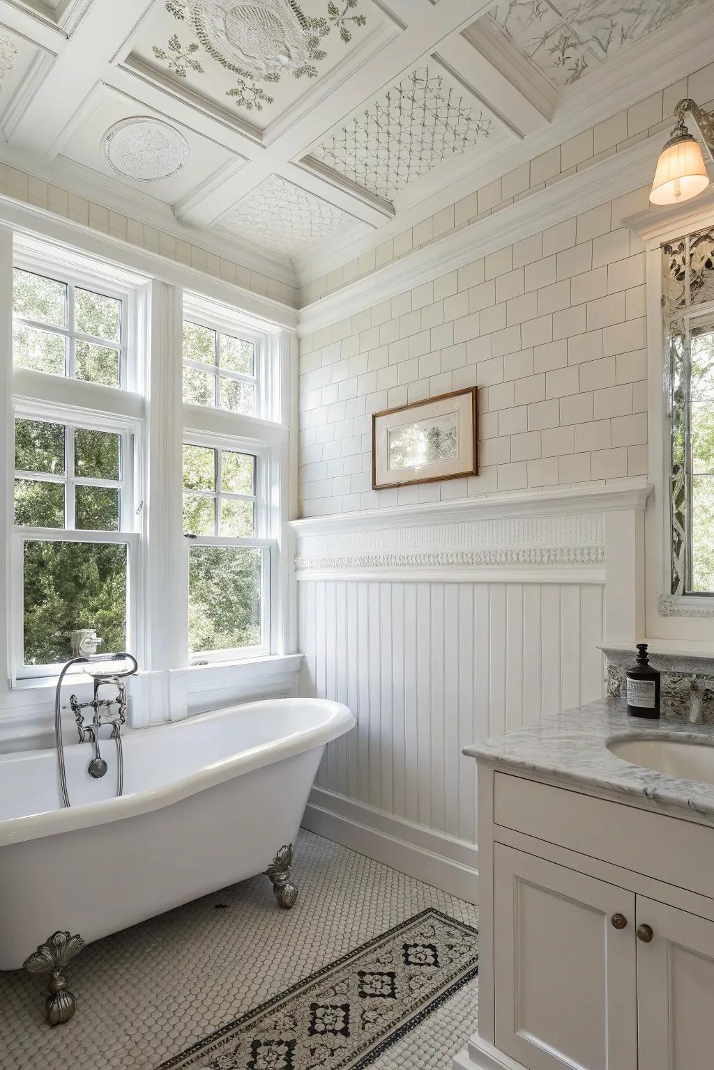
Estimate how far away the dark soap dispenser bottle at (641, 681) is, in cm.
183.5
